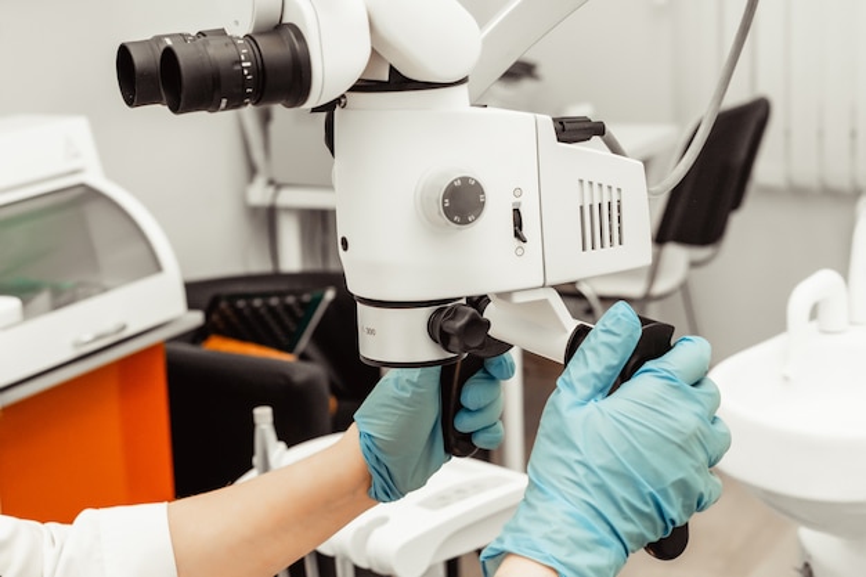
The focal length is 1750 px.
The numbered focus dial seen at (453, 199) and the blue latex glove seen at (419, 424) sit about 31.0 centimetres from each other.
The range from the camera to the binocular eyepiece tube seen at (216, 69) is 102.2 centimetres.
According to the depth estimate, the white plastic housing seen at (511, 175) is 109.4 centimetres from the camera.
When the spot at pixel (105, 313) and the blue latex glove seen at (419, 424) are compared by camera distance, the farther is the spot at pixel (105, 313).
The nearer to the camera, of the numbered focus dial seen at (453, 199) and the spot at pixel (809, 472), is the numbered focus dial seen at (453, 199).
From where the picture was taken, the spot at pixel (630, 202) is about 116.4 centimetres away.
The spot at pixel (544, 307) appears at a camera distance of 115.1 centimetres.
